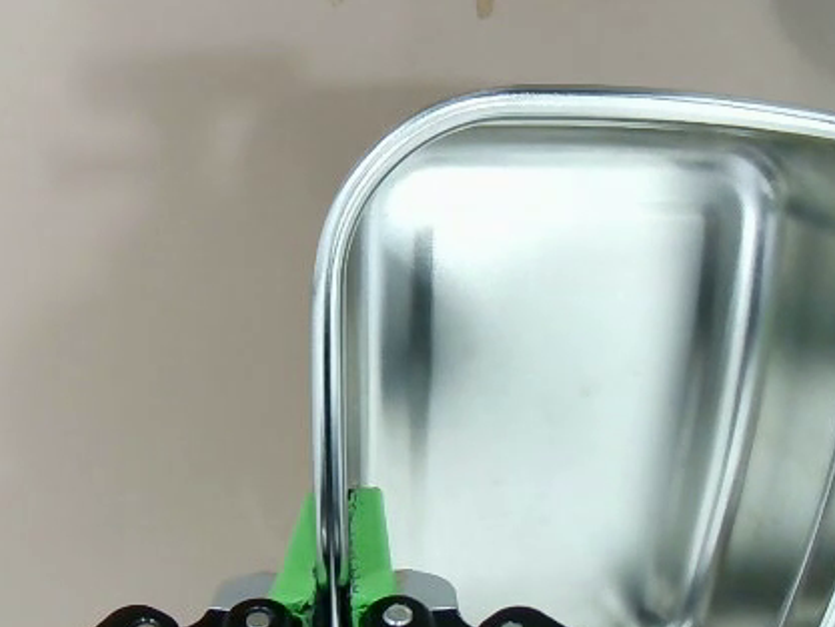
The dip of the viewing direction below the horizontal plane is 75 deg.
